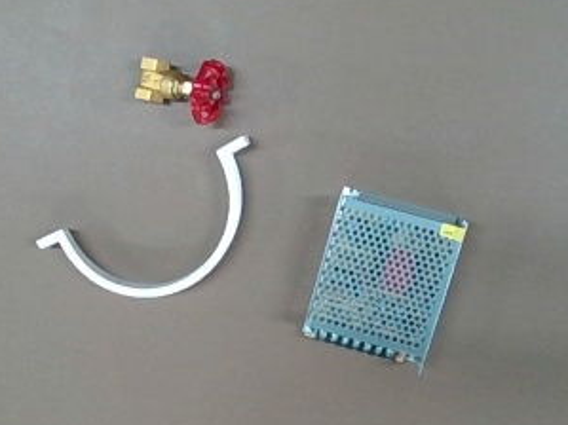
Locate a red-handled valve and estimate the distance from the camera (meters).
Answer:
(185,86), 0.592 meters

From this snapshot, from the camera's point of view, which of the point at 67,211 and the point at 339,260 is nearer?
the point at 339,260

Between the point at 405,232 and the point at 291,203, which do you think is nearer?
the point at 405,232

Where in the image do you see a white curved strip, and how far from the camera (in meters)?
[147, 291], 0.613 meters

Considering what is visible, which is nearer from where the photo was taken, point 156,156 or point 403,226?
point 403,226

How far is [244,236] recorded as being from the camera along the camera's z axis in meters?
0.628

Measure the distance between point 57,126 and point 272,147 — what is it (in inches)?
7.27

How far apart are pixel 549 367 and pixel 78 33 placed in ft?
1.596

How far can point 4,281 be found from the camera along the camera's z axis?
0.640 meters

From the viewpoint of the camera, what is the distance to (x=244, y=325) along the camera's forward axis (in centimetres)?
63.5

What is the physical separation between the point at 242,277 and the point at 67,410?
0.668 ft

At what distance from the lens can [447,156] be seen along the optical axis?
615mm

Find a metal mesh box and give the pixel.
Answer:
[388, 279]

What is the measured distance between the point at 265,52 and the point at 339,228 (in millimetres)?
158

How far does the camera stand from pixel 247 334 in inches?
25.03

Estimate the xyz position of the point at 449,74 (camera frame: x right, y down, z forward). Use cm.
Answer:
(13.2, -11.0, 60.9)

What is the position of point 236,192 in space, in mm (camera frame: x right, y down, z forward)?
(-40, -16, 604)

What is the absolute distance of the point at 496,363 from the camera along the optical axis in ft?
2.063

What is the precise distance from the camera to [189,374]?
641 mm

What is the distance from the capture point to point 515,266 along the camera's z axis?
62.1 centimetres
